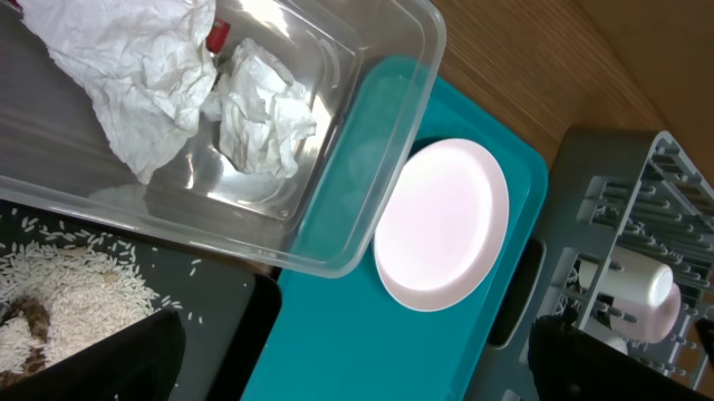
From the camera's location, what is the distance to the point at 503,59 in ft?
1.361

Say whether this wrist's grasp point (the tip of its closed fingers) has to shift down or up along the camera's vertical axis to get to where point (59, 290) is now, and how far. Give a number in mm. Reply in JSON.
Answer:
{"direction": "down", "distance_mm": 27}

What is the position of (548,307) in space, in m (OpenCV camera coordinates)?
(0.233, 0.131, 0.439)

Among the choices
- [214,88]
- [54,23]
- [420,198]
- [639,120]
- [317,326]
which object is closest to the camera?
[54,23]

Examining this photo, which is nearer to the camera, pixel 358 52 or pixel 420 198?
pixel 358 52

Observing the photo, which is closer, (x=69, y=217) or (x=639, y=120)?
(x=69, y=217)

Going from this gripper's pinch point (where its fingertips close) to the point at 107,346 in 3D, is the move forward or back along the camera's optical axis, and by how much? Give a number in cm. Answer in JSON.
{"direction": "back", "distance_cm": 2.5}

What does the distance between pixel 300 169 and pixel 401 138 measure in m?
0.107

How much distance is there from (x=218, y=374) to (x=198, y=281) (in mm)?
86

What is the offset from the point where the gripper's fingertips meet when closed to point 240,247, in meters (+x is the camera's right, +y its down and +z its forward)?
(-0.067, -0.007, 0.113)

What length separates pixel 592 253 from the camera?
1.390 feet

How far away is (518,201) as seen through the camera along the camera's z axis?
470 millimetres

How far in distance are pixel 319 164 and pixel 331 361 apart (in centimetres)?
20.1

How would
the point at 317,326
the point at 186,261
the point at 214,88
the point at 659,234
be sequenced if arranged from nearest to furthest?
the point at 214,88 → the point at 186,261 → the point at 317,326 → the point at 659,234

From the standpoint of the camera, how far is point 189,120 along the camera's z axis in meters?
0.232

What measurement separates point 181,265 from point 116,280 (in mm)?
43

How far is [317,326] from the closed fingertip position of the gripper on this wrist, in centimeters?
27.3

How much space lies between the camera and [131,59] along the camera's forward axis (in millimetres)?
208

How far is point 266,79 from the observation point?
244 mm

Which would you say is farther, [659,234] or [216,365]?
[659,234]

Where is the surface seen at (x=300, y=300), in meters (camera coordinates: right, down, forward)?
(-0.053, 0.092, 0.336)

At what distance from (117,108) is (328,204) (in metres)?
0.163

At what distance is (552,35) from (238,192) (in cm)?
42.5

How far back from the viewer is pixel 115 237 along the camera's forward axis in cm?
25.7

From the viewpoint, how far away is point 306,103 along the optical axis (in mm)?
274

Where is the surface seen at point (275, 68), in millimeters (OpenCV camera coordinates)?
(-57, -91, 248)

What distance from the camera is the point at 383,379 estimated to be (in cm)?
40.4
